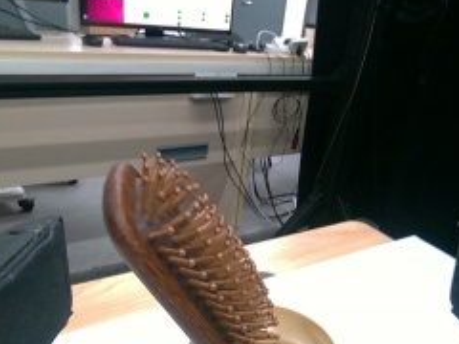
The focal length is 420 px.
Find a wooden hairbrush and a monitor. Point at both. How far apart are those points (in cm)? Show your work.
Wooden hairbrush: pixel (186, 257), depth ≈ 17.2 cm
Monitor: pixel (157, 4), depth ≈ 158.8 cm
Difference in the image plane ≈ 82.6 cm
Depth difference = 158.8 - 17.2 = 141.6 cm
Total distance = √(difference in the image plane² + depth difference²) = √(82.6² + 141.6²) = 163.9 cm
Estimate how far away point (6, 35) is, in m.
1.330
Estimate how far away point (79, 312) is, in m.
0.420
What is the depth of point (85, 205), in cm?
188.8
